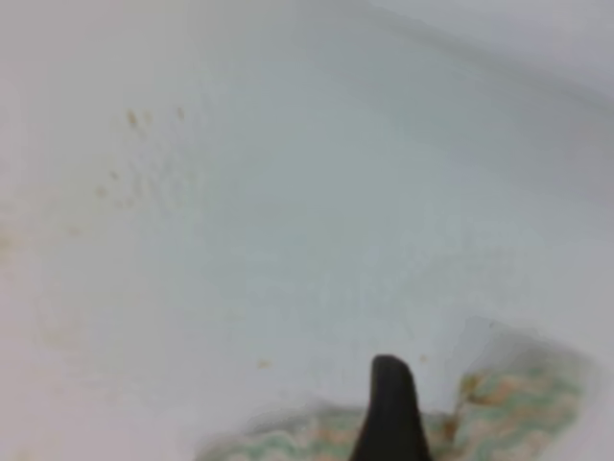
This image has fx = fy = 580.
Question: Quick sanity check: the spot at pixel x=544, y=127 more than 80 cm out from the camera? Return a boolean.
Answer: False

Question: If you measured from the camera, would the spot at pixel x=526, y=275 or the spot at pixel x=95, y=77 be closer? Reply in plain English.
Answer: The spot at pixel x=526, y=275.

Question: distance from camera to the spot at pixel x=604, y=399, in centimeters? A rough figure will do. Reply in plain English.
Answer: Looks like 33 cm.

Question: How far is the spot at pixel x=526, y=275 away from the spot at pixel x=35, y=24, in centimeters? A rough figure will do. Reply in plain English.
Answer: Just about 38 cm.

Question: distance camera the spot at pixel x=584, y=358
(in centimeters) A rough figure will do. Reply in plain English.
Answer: Roughly 33 cm.

